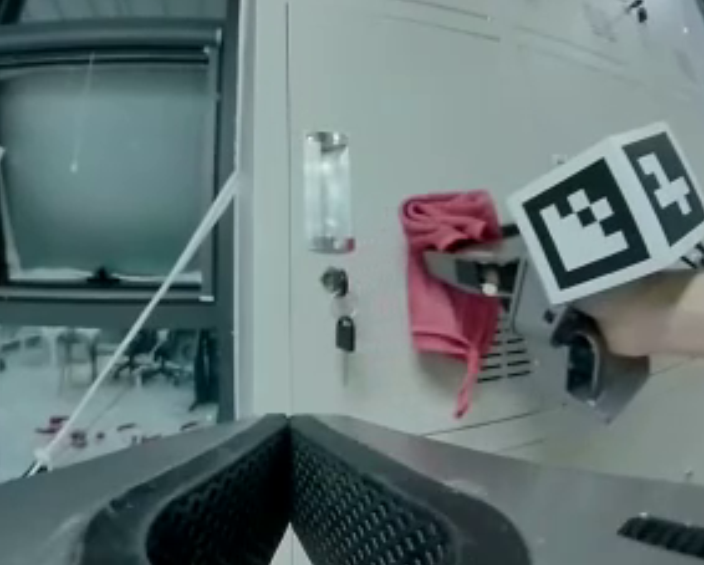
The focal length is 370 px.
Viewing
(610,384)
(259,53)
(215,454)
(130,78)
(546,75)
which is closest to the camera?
(215,454)

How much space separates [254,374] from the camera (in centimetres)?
29.2

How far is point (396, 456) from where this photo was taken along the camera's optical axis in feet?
0.30

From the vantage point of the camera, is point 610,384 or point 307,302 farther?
point 307,302

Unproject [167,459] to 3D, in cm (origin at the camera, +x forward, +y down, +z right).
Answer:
(8.0, 4.4, -4.2)

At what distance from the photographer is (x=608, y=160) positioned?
0.16 metres

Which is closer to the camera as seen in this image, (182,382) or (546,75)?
(546,75)

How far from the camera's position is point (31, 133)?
2.862ft

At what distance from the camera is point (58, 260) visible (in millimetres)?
1019

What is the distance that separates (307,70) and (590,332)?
0.31m

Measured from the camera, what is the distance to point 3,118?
82.3 centimetres

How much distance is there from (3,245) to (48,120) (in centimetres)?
47.0

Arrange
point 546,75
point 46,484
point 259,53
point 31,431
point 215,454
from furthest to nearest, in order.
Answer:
1. point 31,431
2. point 546,75
3. point 259,53
4. point 215,454
5. point 46,484

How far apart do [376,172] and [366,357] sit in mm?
162

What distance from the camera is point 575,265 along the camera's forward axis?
7.35 inches

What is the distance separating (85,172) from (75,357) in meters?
0.72

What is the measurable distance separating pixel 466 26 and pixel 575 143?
0.634ft

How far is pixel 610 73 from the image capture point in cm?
46.9

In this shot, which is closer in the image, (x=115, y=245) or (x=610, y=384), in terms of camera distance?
(x=610, y=384)

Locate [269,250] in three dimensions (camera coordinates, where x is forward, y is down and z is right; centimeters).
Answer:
(29.9, -2.6, -6.6)

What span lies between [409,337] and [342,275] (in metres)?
0.09

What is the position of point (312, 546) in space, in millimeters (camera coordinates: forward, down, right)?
(99, 76, -9)

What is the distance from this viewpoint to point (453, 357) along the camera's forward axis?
32.1 cm
